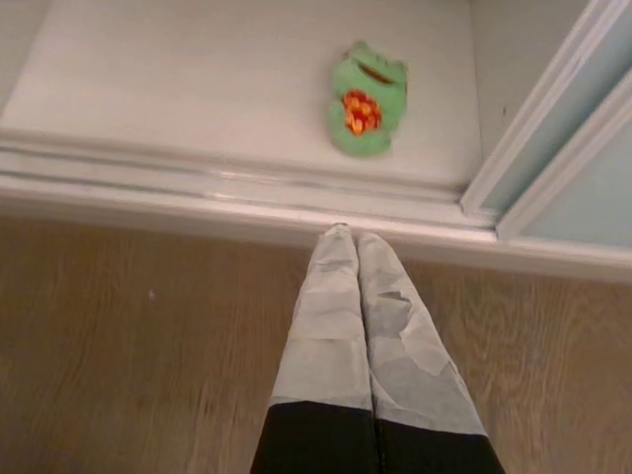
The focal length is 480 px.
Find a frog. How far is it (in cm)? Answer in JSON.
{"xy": [370, 77], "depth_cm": 71.0}
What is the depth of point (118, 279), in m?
0.727
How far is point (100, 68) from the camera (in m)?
0.778
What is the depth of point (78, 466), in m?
0.625
